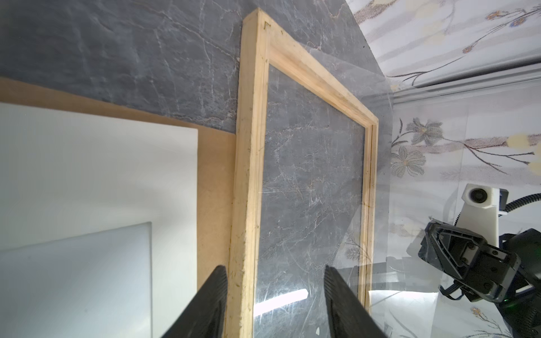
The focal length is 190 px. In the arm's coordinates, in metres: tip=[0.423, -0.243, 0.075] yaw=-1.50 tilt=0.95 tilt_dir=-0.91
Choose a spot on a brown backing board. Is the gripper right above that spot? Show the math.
Brown backing board: at (215, 202)
Spot straight below the gripper: (208, 244)
Error right in the image ≈ 0.005 m
Error up in the image ≈ 0.028 m
Image right, in the arm's axes = (cos(yaw), sin(yaw)) = (cos(-1.50), sin(-1.50)) = (0.071, -0.997)
Image up, in the arm's axes = (-sin(yaw), cos(yaw)) = (0.997, 0.071)
Move = error right × image right + error up × image up = 0.005 × (0.071, -0.997) + 0.028 × (0.997, 0.071) = (0.028, -0.003) m
Goal = tip + move = (0.423, -0.243) + (0.028, -0.003) = (0.451, -0.246) m
Length of the move = √(0.028² + (-0.003)²) = 0.028 m
Lined up (within 0.02 m)? 0.028 ≥ 0.02, so no
